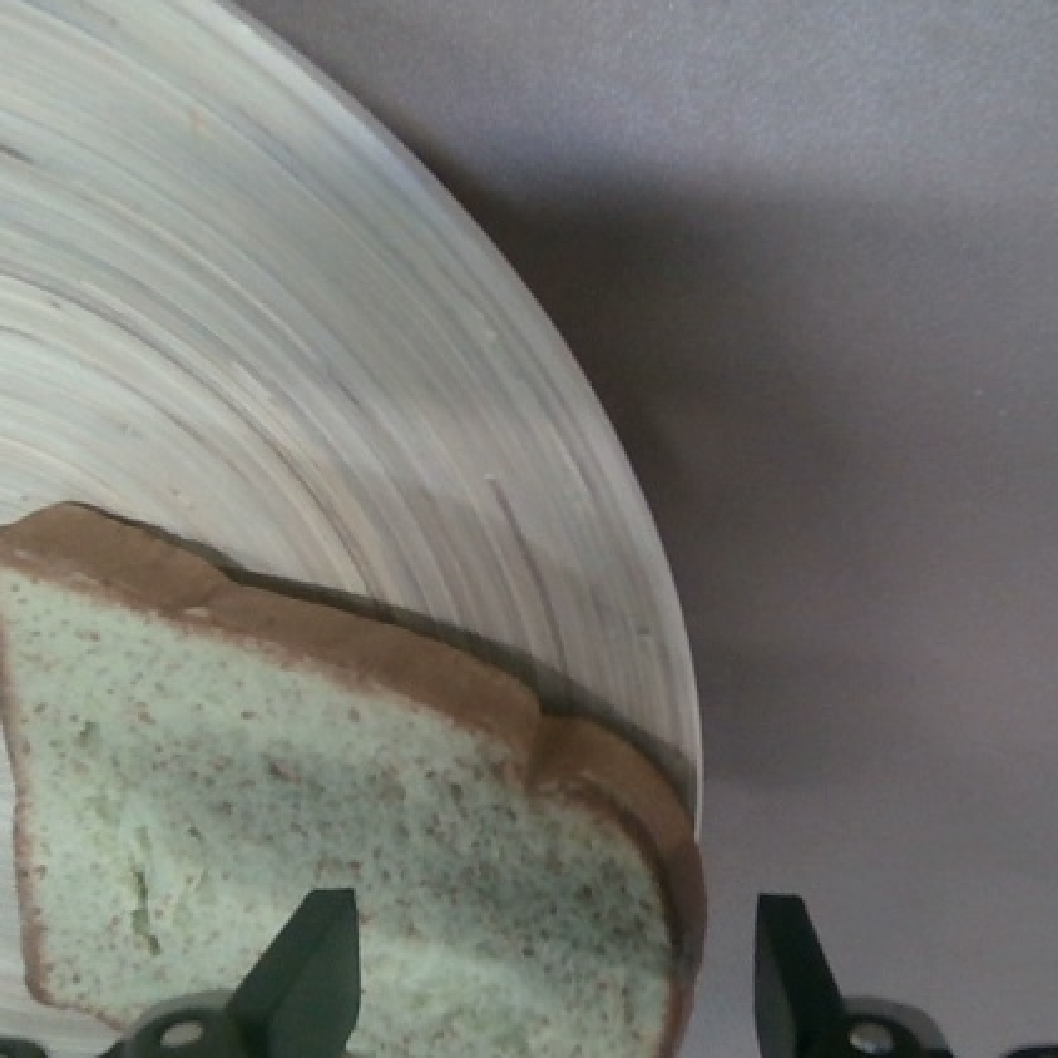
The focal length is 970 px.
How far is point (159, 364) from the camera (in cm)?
17.1
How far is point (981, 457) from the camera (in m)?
0.185
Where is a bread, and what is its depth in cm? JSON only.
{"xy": [234, 745], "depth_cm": 17.1}
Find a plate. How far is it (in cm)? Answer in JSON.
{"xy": [139, 279], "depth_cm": 16.3}
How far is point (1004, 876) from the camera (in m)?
0.224
